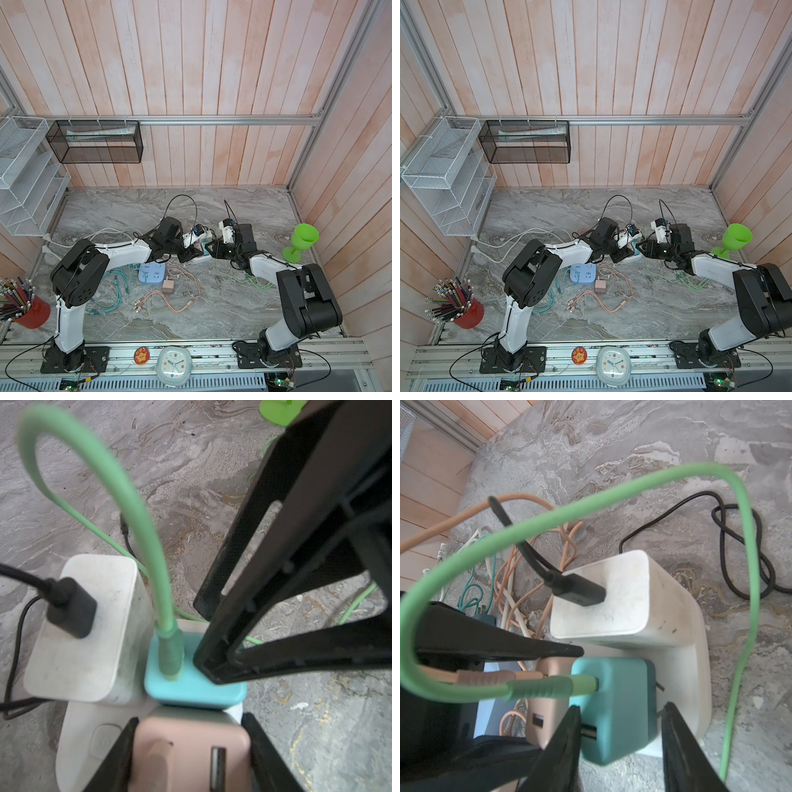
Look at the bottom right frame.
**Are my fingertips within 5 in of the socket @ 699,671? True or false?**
True.

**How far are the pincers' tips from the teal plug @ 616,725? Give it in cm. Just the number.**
0.4

